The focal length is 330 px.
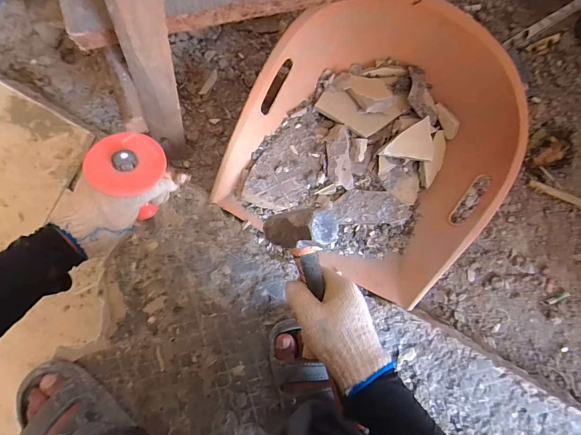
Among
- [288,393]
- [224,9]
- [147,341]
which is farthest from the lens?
[147,341]

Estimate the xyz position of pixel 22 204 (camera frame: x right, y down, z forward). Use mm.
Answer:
(-396, -20, 482)

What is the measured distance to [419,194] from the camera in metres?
0.579

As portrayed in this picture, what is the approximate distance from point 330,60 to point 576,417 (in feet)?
2.380

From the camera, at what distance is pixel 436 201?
56.2 cm

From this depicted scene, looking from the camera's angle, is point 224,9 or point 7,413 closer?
point 224,9

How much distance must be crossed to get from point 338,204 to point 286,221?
0.652 ft

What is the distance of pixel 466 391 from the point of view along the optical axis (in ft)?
1.741

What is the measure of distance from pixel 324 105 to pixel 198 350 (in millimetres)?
451

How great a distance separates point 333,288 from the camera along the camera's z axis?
37.3 cm

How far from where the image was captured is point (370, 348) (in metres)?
0.333

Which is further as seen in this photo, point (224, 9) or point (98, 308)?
point (98, 308)

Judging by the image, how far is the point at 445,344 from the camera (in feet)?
1.727

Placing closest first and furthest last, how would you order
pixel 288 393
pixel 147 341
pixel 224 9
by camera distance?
pixel 224 9
pixel 288 393
pixel 147 341

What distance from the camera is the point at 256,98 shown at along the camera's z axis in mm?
480

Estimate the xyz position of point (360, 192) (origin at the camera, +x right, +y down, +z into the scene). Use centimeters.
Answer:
(11.6, -4.1, 54.3)

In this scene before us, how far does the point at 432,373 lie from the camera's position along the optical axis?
52.9cm

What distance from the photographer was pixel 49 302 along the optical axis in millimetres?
497

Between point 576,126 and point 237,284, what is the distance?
0.708 meters

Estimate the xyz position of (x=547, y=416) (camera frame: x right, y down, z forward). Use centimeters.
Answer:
(42.6, 33.1, 54.2)

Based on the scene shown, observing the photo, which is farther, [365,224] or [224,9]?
[365,224]

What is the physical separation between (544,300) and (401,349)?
32.9 cm

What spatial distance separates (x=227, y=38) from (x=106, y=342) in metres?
0.562
